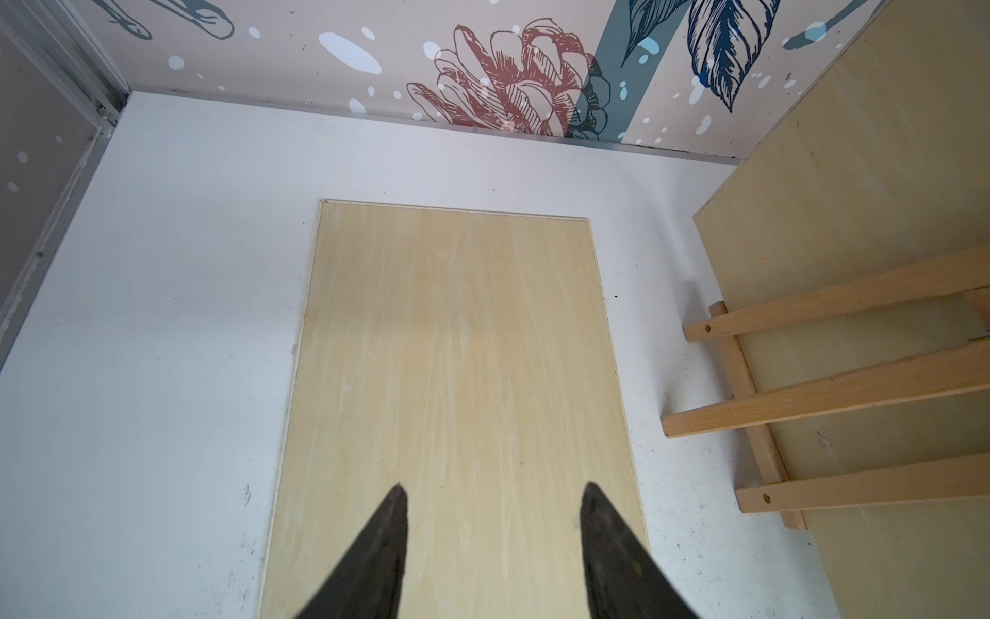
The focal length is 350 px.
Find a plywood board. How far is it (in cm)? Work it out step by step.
Pixel: (455, 394)
Edges: (291, 409), (627, 433)
Size in pixels = sqrt((627 - 291)**2 + (433 - 409)**2) = 337 px
Real size ~ 29.3 cm
Depth = focal length * real size / size in pixels = 350 * 29.3 / 337 = 30.4 cm
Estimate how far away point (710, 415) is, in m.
0.29
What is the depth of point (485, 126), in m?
0.48
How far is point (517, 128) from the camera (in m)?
0.48
